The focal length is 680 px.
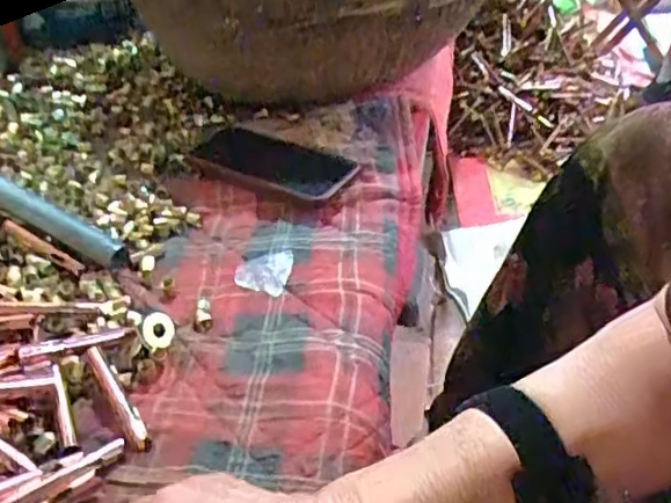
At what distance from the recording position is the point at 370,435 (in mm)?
423

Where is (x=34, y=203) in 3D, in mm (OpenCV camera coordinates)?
(-253, -40, 569)

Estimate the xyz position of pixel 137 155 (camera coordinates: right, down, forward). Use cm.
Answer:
(-19.7, -9.5, 67.5)

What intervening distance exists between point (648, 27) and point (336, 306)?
74.18 inches

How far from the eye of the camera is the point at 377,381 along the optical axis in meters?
0.461

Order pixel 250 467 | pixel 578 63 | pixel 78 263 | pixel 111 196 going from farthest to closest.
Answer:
1. pixel 578 63
2. pixel 111 196
3. pixel 78 263
4. pixel 250 467

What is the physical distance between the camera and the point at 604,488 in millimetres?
308

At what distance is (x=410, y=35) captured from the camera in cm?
69.5

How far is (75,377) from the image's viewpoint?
45.3 centimetres

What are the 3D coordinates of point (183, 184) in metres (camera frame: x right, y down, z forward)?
(-0.139, -0.061, 0.625)

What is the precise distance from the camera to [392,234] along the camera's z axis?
1.900ft

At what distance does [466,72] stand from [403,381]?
3.381ft

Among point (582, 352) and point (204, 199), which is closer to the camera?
point (582, 352)

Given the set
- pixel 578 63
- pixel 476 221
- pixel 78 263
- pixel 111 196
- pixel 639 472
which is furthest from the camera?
pixel 578 63

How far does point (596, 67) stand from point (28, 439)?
1.851 metres

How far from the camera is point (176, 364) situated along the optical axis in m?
0.466

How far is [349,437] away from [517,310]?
0.589 feet

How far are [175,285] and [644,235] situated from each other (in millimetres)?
341

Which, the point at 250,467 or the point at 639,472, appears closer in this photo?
the point at 639,472

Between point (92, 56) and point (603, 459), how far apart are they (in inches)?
27.86

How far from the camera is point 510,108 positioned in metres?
1.729

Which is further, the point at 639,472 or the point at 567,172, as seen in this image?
the point at 567,172

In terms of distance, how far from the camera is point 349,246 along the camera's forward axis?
0.568 m
